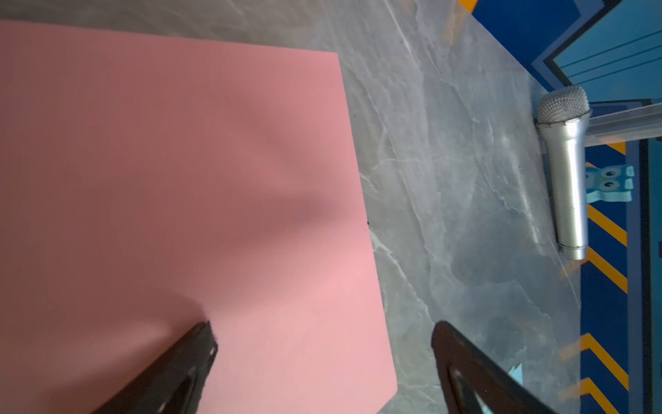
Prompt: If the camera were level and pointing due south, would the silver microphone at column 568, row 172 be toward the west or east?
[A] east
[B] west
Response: B

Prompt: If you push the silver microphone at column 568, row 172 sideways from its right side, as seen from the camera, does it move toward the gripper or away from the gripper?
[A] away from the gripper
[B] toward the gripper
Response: B

